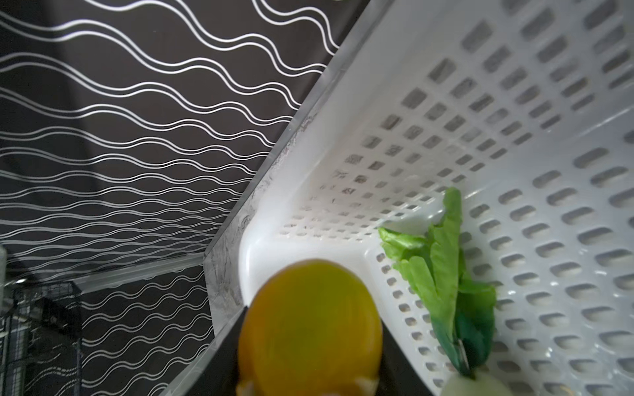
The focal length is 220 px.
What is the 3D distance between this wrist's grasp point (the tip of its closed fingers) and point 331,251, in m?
0.090

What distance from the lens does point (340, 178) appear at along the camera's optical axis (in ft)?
0.363

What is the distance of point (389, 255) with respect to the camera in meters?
0.169

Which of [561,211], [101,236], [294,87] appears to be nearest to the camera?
[561,211]

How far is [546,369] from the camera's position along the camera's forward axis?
0.113 metres

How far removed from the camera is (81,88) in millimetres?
209

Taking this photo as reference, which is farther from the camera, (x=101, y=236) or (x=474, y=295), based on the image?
(x=101, y=236)

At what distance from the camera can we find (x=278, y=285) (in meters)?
0.071

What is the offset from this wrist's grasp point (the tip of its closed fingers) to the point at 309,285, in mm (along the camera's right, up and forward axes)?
(2, 22, -24)

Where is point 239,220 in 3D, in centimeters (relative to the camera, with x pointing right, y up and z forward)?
(-13.1, -5.4, 44.2)

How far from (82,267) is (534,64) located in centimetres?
82.0

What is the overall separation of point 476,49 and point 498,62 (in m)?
0.012

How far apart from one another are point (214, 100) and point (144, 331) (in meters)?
0.678

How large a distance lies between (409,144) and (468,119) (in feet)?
0.079

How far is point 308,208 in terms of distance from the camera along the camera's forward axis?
0.425ft

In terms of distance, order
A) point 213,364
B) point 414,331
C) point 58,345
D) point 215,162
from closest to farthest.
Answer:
point 213,364 → point 414,331 → point 215,162 → point 58,345

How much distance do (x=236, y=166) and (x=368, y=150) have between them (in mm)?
331

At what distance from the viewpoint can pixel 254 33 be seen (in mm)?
212

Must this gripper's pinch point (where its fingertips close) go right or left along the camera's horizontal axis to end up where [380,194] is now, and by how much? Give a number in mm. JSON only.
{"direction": "right", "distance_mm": 45}

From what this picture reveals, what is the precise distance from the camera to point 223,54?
8.68 inches

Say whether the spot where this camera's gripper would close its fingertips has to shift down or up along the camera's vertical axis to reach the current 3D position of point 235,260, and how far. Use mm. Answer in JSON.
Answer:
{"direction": "down", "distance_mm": 87}

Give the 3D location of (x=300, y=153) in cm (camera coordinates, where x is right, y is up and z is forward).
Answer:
(-0.2, 1.7, 10.3)

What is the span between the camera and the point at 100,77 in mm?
205

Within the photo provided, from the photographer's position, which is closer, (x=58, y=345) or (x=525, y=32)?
(x=525, y=32)

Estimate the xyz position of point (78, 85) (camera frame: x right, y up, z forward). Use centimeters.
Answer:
(-21.1, 9.3, 20.5)

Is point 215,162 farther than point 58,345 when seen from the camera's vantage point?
No

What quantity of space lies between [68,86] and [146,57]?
0.250ft
